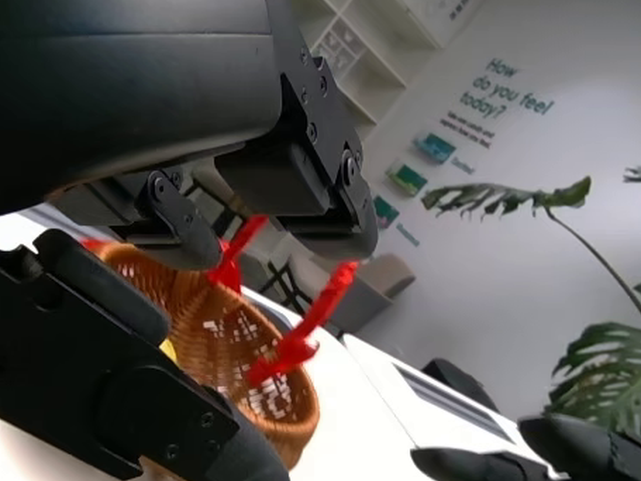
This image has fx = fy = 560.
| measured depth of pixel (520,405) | 2.6 m |
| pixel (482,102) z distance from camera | 3.6 m |
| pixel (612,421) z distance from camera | 1.4 m |
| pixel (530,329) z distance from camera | 2.8 m |
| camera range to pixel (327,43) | 3.8 m |
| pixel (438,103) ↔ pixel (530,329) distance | 1.7 m |
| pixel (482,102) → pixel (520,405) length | 1.9 m |
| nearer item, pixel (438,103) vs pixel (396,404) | Pixel (396,404) |
